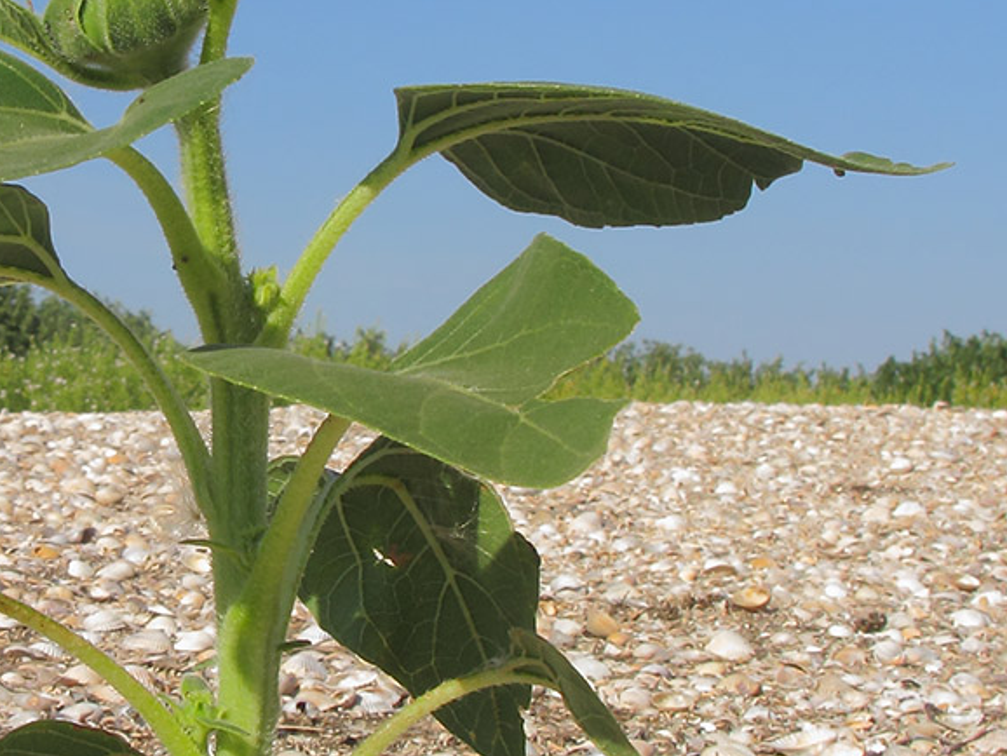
Operator: What distance separates the green stem at column 267, row 624 from the camera in m?
Robot: 0.430
Operator: What is the distance between the camera and the large green leaf at column 605, row 150 in m?
Robot: 0.446
Operator: What's the distance to the hairy stem at column 131, row 695 from the camera position in m?
Robot: 0.434
